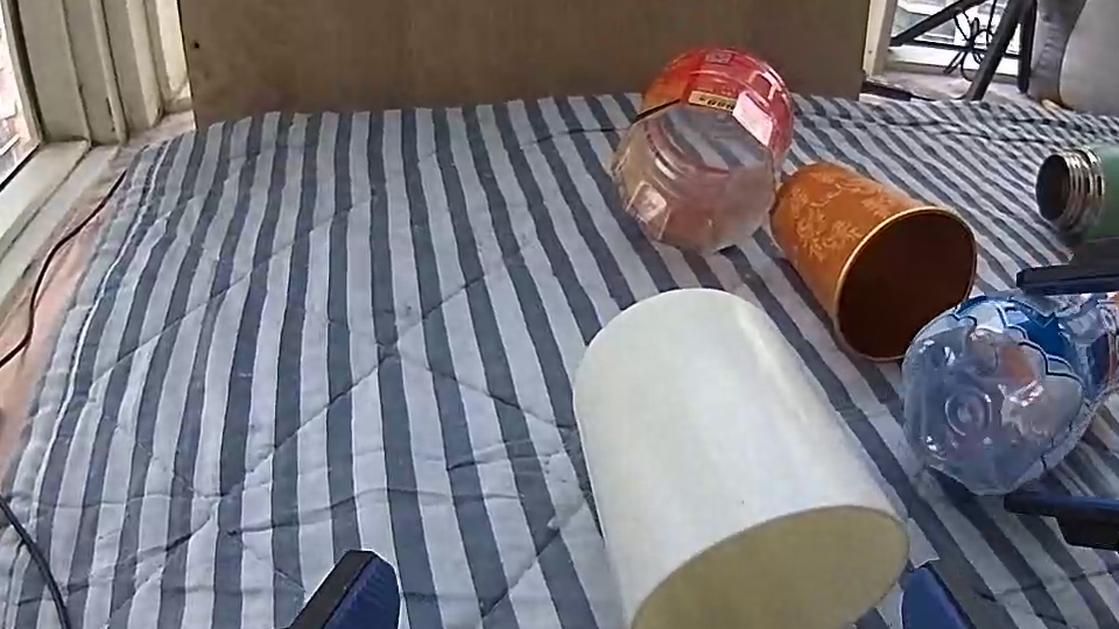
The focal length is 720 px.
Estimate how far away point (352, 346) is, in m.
0.28
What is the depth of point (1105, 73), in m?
0.64
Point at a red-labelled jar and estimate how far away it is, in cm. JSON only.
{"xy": [696, 161], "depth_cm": 33.4}
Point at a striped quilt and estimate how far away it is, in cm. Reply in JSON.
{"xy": [321, 339], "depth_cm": 28.3}
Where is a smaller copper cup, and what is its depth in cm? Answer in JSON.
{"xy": [845, 230], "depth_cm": 28.2}
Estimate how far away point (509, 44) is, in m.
0.49
